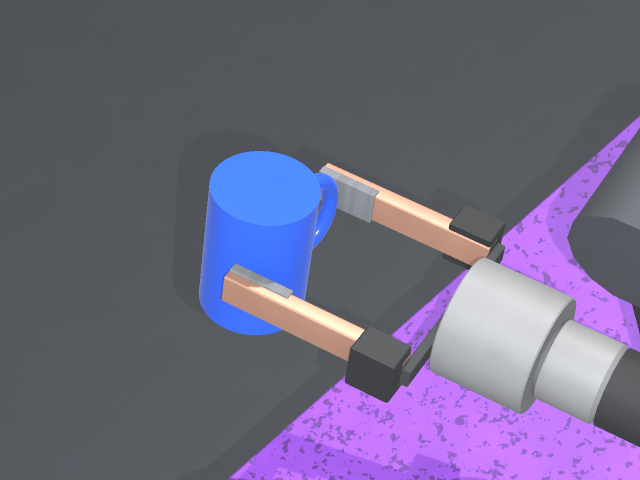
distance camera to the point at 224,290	113 centimetres
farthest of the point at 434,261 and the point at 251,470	the point at 434,261
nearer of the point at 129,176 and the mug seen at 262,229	the mug seen at 262,229
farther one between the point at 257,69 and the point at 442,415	the point at 257,69
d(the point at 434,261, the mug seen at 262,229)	109 centimetres
